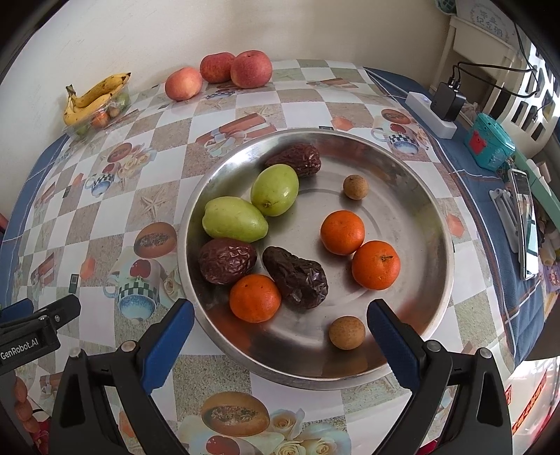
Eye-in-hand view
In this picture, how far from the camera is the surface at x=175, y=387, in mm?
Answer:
Roughly 126 millimeters.
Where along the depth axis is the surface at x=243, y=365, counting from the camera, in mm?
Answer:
Depth: 112 millimeters.
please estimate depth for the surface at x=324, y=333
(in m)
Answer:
Roughly 0.148 meters.
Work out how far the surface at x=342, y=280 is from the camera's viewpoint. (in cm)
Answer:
Roughly 16.6 centimeters from the viewpoint.
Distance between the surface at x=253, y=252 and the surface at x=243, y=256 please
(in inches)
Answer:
~0.5 inches
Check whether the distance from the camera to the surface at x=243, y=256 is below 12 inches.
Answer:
Yes
